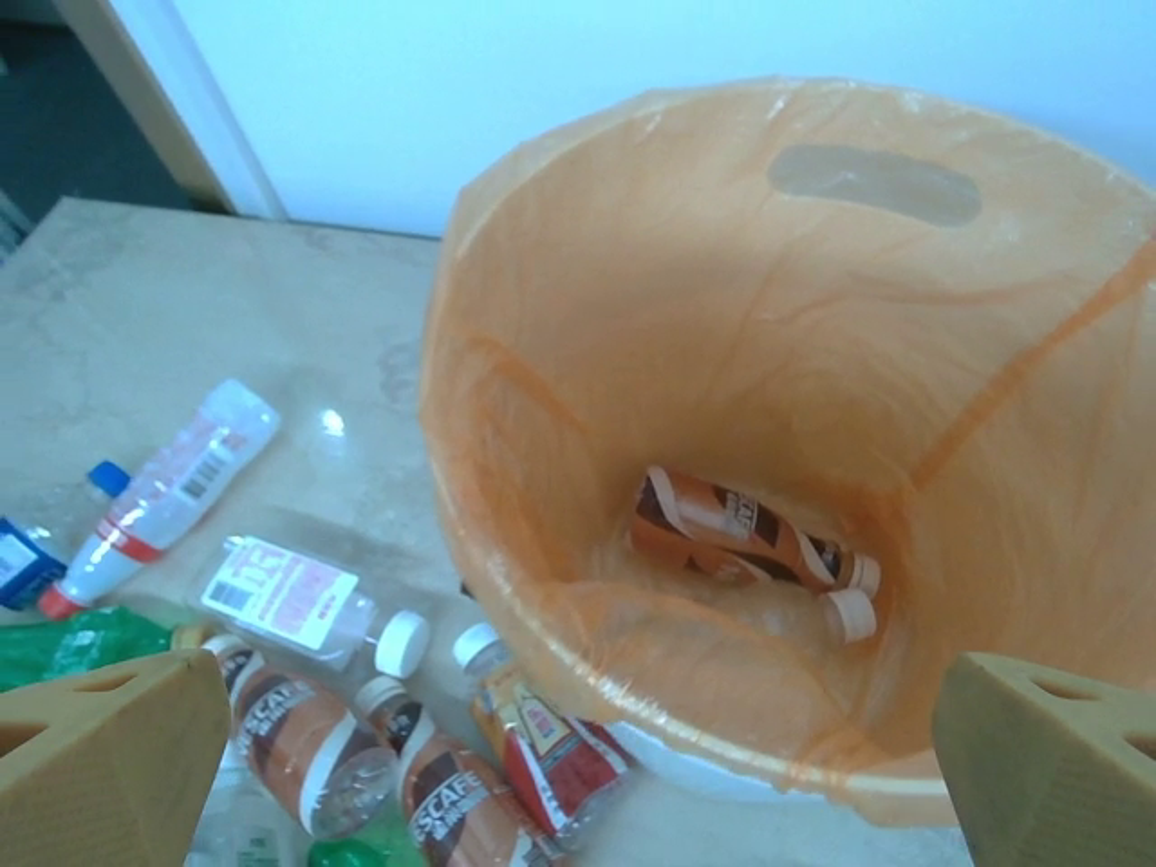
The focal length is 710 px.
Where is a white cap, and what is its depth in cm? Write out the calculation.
Pixel: (403, 642)
Edges: (390, 674), (414, 613)
Span in the image = √((414 − 390)² + (674 − 613)²) = 66 px
Physical span ≈ 3.9 cm
Depth = focal length × physical span / span in the image = 710 × 3.9 / 66 = 42.0 cm
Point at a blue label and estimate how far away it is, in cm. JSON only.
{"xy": [29, 568], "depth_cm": 49.1}
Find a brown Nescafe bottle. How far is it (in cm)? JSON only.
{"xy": [466, 820], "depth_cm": 37.1}
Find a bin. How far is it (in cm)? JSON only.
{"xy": [857, 306], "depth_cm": 36.2}
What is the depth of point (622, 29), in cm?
49.5
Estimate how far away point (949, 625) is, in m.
0.385
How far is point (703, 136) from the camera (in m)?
0.302
